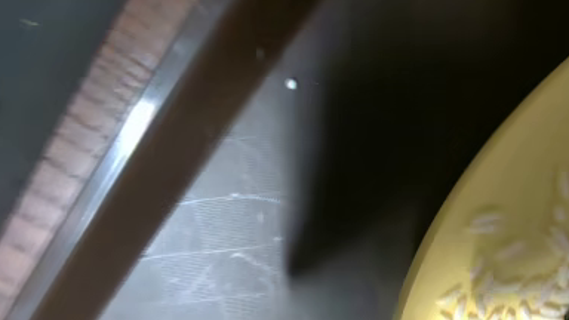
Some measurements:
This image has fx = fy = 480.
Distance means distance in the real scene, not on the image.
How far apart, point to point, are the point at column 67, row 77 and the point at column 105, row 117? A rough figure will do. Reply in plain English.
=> Taking depth into account, the point at column 67, row 77 and the point at column 105, row 117 are 1 cm apart.
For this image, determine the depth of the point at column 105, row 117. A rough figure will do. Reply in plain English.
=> The point at column 105, row 117 appears at a camera distance of 10 cm.
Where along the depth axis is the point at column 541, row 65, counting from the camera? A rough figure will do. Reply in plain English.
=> Looking through the camera, the point at column 541, row 65 is about 9 cm away.
